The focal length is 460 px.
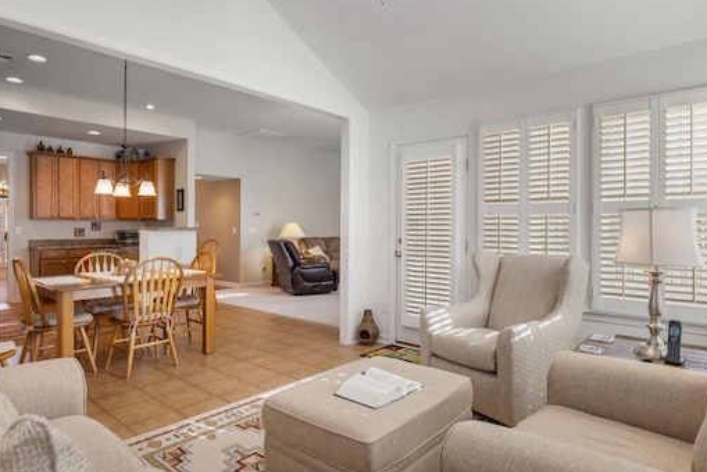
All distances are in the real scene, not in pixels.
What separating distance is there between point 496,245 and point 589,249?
76 cm

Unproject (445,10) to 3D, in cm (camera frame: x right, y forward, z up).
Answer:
(70, 342, 172)

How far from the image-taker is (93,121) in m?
6.24

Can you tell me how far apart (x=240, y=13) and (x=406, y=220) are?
2388 mm

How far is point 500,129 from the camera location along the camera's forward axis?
12.9 feet

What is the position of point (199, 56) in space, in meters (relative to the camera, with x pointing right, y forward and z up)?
(-1.13, 3.40, 1.33)

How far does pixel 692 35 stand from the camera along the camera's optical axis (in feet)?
9.75

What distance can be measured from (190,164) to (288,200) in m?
2.59

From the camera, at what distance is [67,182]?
729 centimetres

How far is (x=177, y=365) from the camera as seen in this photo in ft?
13.1

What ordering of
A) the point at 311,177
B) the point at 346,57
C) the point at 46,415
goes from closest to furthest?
the point at 46,415
the point at 346,57
the point at 311,177

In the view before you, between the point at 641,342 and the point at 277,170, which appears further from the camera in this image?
the point at 277,170

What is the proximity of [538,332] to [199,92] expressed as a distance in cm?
488

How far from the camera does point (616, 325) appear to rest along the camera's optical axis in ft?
11.0

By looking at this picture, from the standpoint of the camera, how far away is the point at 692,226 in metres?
2.08

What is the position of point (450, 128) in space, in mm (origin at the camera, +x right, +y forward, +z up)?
(933, 4310, 1031)

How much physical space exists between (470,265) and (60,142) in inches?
271

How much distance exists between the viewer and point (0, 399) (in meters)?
1.28

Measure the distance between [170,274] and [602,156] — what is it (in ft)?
11.9

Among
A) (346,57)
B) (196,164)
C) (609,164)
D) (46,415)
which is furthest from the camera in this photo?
(196,164)

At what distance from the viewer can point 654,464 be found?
4.64ft

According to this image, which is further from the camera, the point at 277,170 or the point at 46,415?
the point at 277,170
